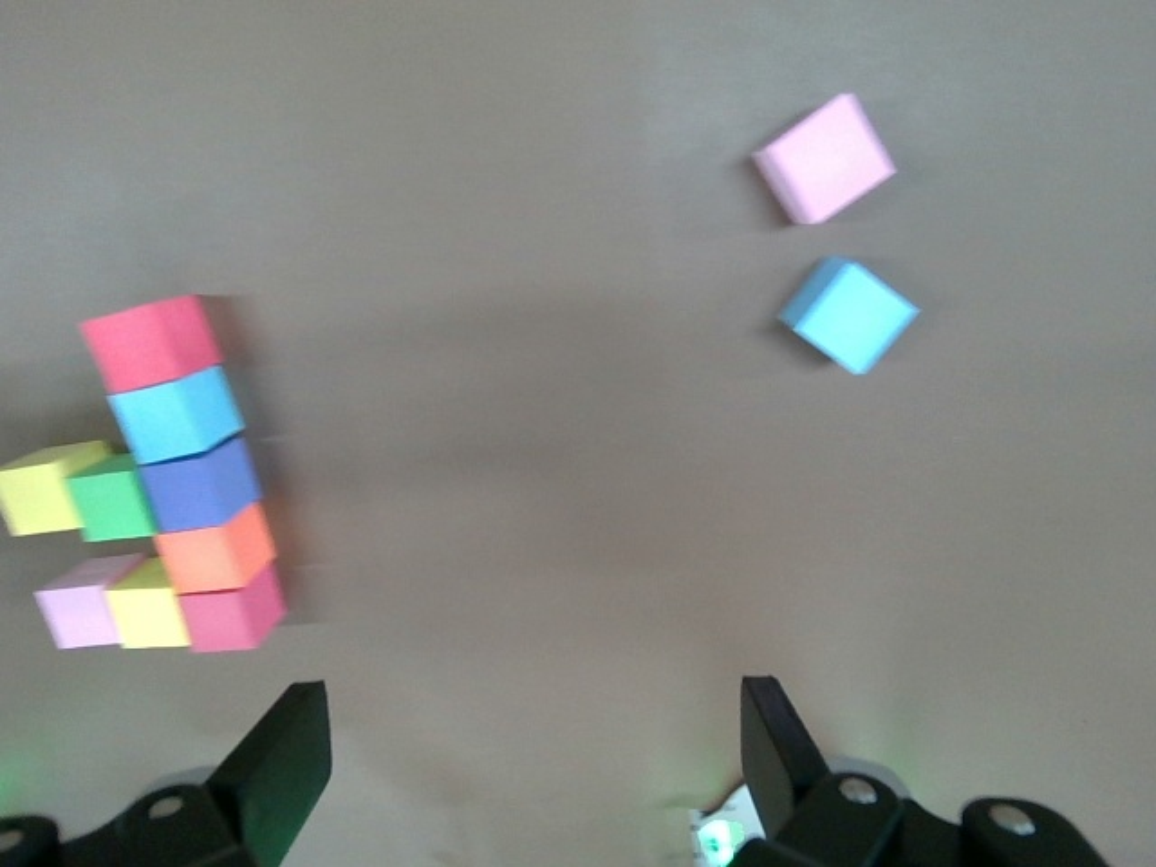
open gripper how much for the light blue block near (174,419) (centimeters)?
roughly 5.9 centimeters
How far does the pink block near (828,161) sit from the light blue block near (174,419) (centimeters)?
roughly 52.7 centimeters
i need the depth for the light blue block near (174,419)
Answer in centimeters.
roughly 55.4 centimeters
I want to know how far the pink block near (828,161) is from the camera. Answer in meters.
roughly 0.466 meters
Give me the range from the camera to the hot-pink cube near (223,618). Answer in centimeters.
roughly 60.9 centimeters
